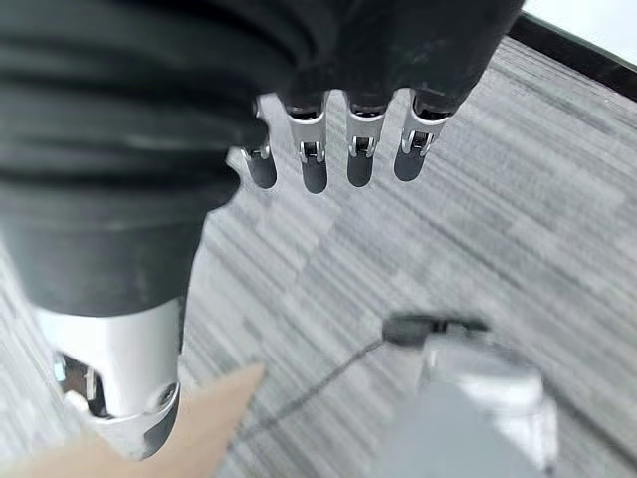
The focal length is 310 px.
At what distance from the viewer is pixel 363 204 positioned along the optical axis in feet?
2.113

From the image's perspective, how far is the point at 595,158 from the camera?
534 millimetres

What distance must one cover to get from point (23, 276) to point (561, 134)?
739 mm

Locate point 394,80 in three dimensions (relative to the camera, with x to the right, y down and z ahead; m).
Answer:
(0.021, -0.041, 0.074)

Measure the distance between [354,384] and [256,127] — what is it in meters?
0.646

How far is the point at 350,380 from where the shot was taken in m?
0.631

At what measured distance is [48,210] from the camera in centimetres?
4.3

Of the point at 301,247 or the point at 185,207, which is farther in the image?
the point at 301,247

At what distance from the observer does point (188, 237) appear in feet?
0.203

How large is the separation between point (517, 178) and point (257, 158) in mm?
584

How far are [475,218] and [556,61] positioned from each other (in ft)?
1.020

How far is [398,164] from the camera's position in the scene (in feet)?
0.566

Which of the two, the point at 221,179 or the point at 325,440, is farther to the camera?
the point at 325,440

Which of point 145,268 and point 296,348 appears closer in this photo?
point 145,268

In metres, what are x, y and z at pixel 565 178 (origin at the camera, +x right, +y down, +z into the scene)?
(0.457, -0.132, 0.544)

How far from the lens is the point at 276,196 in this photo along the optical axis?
2.316 feet

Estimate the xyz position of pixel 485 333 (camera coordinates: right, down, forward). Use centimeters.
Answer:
(32.5, 14.1, 56.1)

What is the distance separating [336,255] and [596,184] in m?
0.466

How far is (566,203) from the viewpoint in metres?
0.541

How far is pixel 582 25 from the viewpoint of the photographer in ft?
1.642

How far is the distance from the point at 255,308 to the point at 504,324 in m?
0.487
